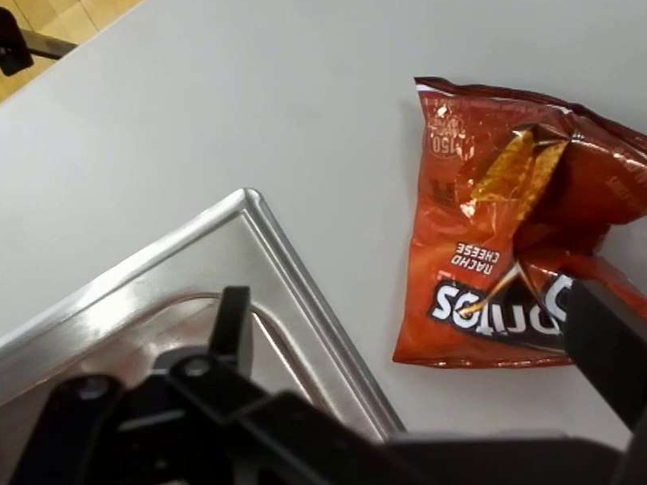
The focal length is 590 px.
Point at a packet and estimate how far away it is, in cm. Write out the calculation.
Position in the image: (540, 175)
Edge pixels: (550, 364), (571, 103)
Apparent span = √((571 - 550)² + (364 - 103)²) = 262 px
Actual span ≈ 11.8 cm
Depth = focal length × actual span / apparent span = 590 × 11.8 / 262 = 26.6 cm
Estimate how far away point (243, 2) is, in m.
0.30
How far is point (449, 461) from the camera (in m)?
0.09
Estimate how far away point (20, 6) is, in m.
1.23
